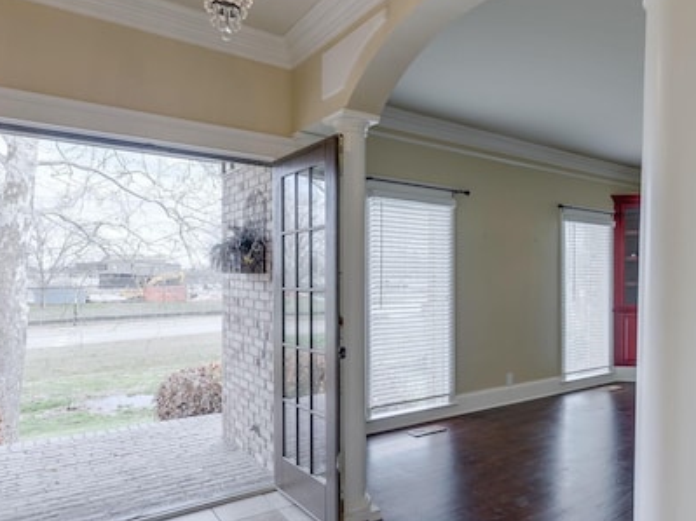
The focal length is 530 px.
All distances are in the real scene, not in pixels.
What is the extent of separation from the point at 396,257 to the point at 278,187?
5.39 feet

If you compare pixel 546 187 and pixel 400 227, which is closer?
pixel 400 227

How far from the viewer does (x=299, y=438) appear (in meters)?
3.32

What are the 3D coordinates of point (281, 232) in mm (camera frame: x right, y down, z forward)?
(-422, -175, 3570)

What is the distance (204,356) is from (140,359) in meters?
0.73

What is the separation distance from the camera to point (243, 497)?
11.3 feet

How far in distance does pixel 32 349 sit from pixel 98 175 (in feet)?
6.48

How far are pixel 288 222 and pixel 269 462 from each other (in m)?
1.78

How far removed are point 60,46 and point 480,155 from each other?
3.74 meters

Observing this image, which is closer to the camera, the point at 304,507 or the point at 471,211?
the point at 304,507

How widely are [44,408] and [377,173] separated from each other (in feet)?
14.4

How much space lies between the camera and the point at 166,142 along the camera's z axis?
10.4 feet

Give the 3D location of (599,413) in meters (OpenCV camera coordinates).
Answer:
(2.56, 1.56, 5.15)

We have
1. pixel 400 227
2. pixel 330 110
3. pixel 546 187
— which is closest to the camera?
pixel 330 110

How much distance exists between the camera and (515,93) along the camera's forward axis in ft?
13.9

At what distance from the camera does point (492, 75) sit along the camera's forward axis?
3.90 meters

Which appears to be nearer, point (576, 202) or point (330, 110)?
point (330, 110)

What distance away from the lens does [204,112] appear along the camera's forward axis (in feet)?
10.9

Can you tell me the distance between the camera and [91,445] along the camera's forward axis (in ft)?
15.6

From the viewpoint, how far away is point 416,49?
9.31 feet

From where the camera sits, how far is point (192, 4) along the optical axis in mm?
3169

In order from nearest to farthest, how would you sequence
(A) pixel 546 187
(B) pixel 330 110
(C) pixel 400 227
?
(B) pixel 330 110 < (C) pixel 400 227 < (A) pixel 546 187

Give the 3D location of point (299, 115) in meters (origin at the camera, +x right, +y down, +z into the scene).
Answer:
(-0.30, -0.92, 3.53)
